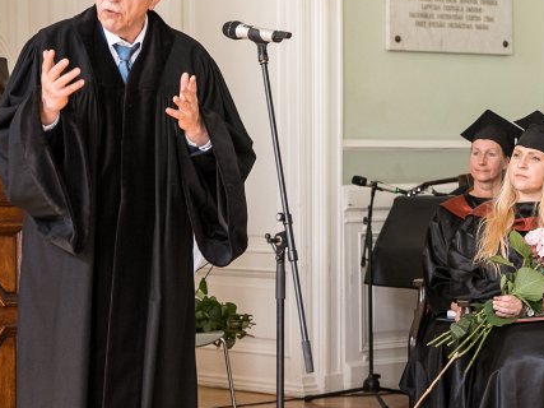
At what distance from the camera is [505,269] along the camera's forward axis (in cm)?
559

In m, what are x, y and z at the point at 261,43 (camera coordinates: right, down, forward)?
(-0.03, -0.47, 4.15)

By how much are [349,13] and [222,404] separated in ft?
7.93

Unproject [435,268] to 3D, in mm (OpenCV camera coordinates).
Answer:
(687, 271, 5938)

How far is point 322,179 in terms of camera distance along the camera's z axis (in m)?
8.29

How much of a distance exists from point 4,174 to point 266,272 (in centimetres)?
432

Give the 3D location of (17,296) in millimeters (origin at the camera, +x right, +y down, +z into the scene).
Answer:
(-854, 310, 4818)

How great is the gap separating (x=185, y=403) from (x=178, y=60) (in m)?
1.10

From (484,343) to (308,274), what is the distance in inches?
114

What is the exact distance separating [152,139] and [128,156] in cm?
11

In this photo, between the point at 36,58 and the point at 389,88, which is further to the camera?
the point at 389,88

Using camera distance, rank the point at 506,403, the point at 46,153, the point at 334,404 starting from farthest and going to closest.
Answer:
the point at 334,404 → the point at 506,403 → the point at 46,153

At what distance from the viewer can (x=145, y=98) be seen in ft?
14.8

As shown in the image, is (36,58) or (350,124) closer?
(36,58)

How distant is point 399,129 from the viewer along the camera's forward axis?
8594 mm

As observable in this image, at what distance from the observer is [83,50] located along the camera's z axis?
4.46 metres

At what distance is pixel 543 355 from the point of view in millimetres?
5318

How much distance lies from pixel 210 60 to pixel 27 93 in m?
0.66

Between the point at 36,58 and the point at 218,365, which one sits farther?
the point at 218,365

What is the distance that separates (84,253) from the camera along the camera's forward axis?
4.37 m

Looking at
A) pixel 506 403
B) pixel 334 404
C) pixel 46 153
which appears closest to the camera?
pixel 46 153

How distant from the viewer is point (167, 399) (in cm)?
448

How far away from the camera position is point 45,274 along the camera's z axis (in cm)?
444
